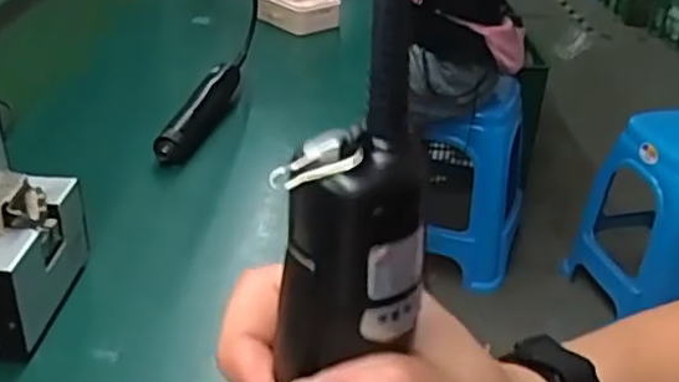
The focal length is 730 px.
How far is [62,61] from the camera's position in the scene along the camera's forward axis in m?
1.503

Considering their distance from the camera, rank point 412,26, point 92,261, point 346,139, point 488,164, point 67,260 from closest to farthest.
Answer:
point 346,139 → point 67,260 → point 92,261 → point 412,26 → point 488,164

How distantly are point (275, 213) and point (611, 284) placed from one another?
1302 millimetres

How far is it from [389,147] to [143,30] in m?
1.418

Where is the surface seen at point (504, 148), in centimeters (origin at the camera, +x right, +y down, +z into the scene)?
(38.9, -10.1, 171.6)

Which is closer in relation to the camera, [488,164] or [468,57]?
[468,57]

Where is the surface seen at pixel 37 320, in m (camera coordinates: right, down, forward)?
(-0.214, 0.091, 0.524)

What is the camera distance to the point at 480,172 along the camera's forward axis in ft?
5.634

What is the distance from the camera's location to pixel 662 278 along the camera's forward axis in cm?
159.4

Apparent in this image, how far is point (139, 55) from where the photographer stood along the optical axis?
1.524 metres

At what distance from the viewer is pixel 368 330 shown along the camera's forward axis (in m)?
0.202

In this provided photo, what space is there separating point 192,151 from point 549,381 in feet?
1.876

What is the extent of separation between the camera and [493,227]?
180.1 centimetres

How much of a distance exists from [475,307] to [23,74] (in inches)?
44.94

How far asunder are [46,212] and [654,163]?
1.342m

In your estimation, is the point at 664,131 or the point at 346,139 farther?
the point at 664,131

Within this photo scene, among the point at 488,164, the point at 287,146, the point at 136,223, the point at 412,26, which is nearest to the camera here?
the point at 136,223

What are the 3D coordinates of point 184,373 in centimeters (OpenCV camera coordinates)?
(-11.3, 13.2, 53.8)

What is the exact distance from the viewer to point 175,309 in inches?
23.64

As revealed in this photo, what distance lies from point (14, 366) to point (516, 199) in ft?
4.909

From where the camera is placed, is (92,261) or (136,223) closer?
(92,261)

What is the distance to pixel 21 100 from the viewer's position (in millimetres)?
1489

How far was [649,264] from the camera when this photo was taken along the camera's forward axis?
5.204ft
